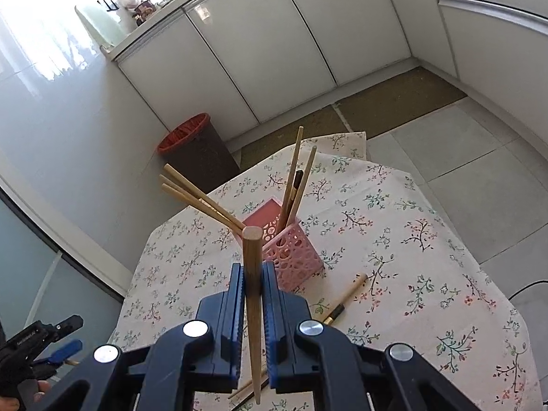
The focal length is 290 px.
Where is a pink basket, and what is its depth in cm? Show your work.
Position in the image: (296, 259)
Opposite edges: (259, 206), (304, 281)
Apparent span = sqrt((304 - 259)**2 + (281 - 206)**2) = 87 px
Real span ~ 11.9 cm
Distance from the camera = focal length * real span / apparent span = 290 * 11.9 / 87 = 39.7 cm
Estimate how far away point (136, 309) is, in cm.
53.5
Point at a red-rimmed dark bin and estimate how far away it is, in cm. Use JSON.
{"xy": [194, 149], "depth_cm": 106.9}
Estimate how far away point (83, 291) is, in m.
0.526
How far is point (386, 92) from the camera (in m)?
1.083
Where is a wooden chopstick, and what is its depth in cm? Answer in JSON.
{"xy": [280, 227], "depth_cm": 35.9}
